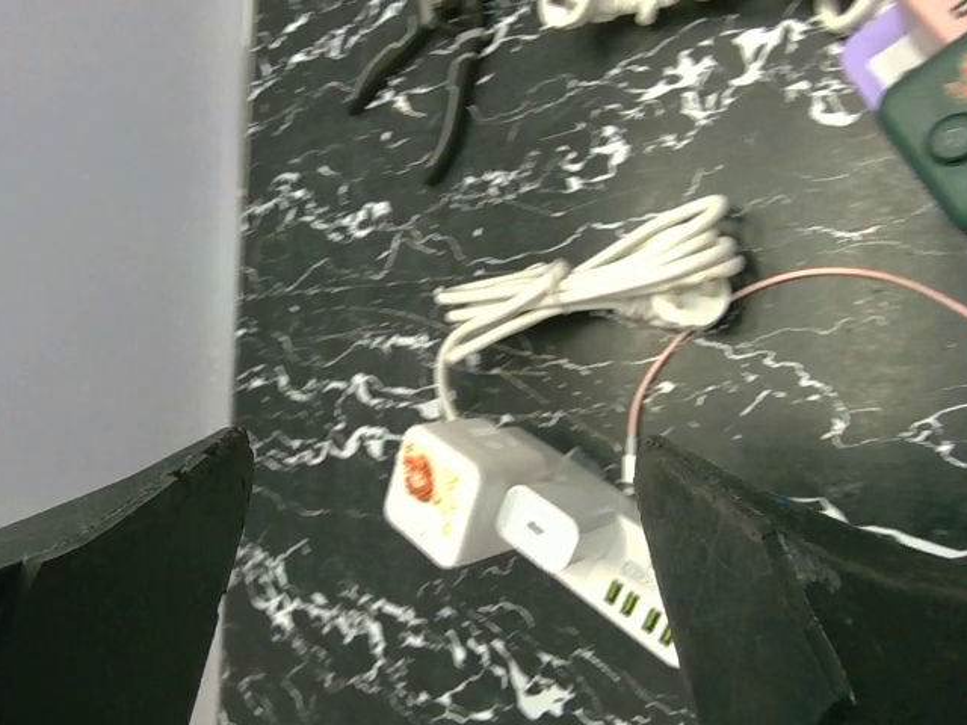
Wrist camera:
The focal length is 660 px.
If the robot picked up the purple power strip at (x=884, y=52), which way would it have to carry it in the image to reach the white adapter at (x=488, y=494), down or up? Down
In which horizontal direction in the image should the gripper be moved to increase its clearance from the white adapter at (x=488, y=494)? Left
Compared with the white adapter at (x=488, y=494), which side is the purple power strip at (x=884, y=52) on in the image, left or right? Right
